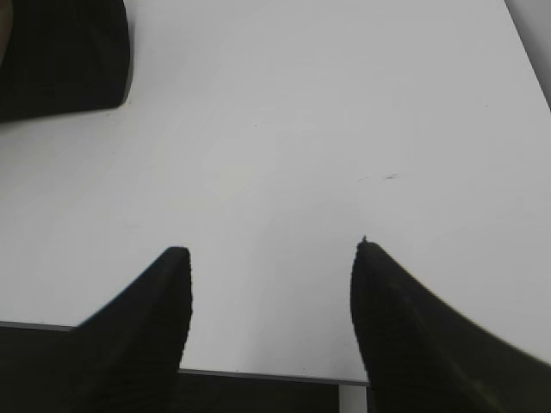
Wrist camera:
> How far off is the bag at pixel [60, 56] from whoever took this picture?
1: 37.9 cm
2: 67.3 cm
1
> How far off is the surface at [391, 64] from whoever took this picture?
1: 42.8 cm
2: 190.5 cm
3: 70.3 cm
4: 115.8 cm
1
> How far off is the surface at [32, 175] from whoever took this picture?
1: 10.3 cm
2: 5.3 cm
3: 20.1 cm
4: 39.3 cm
4
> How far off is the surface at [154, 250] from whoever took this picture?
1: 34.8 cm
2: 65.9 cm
1
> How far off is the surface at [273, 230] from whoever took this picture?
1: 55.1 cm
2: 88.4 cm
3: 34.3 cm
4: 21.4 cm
3
